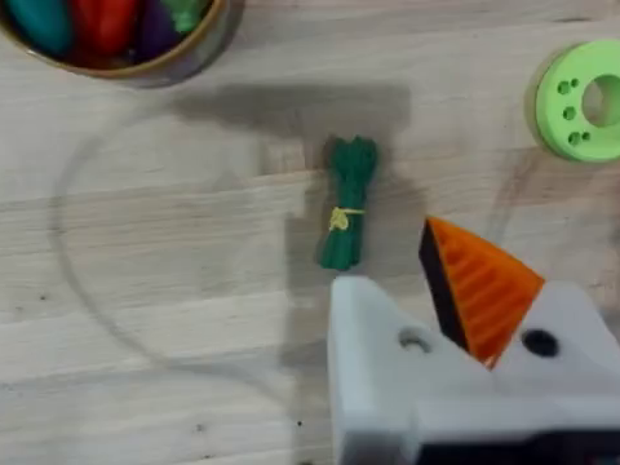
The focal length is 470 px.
(1) Between the bucket @ [181, 58] and the vegetable @ [349, 204], which is further from where the shot was taken?
Solution: the vegetable
(2) What's the distance between the spot at [438, 18] and the vegetable @ [349, 204]? A rough figure will do.
Solution: approx. 165 millimetres
(3) From where this photo was taken, how far away is the spot at [611, 256]? A rough figure will do.
Solution: approx. 389 millimetres
(4) In this picture, how far from the camera is the spot at [336, 40]? A rough figure will do.
Solution: approx. 366 millimetres
(5) How far away from the viewer does the spot at [438, 18] sit? A rough figure will do.
Solution: approx. 370 millimetres
